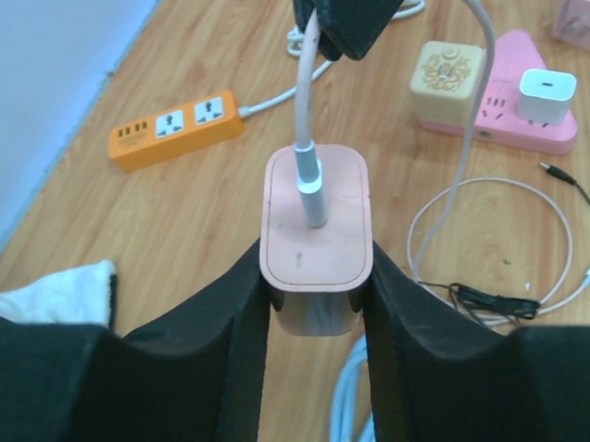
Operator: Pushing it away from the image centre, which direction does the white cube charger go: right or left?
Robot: Right
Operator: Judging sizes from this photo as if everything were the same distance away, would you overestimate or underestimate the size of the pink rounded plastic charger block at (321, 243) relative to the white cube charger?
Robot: Overestimate
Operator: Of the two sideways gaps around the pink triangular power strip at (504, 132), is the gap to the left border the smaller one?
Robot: No
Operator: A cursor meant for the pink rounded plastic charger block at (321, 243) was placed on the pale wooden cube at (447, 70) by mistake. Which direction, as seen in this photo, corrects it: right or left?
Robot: Left
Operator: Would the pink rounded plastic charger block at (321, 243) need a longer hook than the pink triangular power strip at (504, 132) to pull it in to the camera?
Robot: No
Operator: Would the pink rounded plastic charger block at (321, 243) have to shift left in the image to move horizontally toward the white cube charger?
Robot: No
